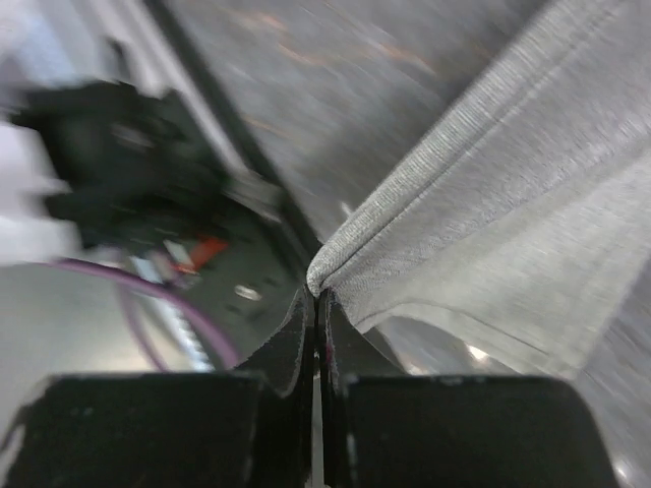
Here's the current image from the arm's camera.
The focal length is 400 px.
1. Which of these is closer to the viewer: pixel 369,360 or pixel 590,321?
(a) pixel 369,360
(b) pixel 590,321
(a)
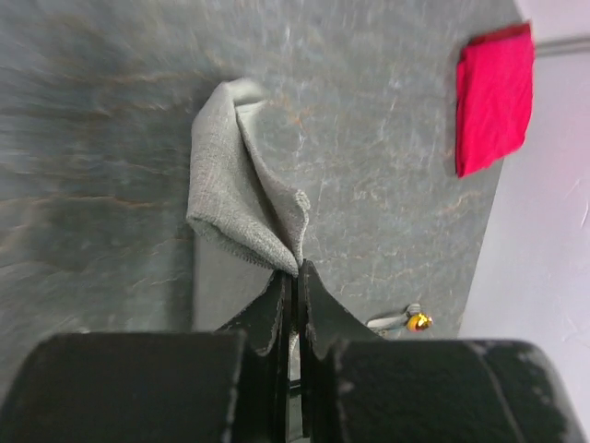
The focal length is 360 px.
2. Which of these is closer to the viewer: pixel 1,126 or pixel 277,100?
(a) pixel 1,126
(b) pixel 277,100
(a)
